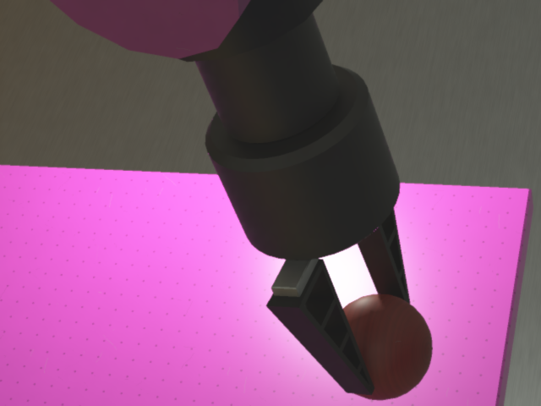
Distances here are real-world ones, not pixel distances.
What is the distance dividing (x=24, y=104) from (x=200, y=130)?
1.185ft

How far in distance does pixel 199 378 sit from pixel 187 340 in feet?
0.136

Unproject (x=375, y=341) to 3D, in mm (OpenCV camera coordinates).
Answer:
(54, 71, 670)

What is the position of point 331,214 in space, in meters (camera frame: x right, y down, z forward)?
(0.028, 0.005, 0.592)

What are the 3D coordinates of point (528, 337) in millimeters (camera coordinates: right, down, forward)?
(362, 188, 1822)

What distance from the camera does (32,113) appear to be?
2.346 metres

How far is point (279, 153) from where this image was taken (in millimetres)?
576

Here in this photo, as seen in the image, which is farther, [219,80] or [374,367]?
[374,367]

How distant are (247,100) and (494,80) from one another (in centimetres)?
163.3

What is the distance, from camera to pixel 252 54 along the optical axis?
551 mm

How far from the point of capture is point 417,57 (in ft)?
7.286

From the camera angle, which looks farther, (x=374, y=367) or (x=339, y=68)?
(x=374, y=367)

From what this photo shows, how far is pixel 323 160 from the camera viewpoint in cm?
57.5

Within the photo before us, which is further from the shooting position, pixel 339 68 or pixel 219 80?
pixel 339 68

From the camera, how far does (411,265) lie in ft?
3.634

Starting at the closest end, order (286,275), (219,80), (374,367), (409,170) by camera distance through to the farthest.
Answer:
(219,80)
(286,275)
(374,367)
(409,170)

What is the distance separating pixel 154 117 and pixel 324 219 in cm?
170.1

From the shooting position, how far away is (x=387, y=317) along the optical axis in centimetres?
67.5

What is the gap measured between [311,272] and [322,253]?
0.014 meters

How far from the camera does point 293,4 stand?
533 mm

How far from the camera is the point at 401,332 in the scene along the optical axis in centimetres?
67.2

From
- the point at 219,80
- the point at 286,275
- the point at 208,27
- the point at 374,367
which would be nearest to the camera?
the point at 208,27

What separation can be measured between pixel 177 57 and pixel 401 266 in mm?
224
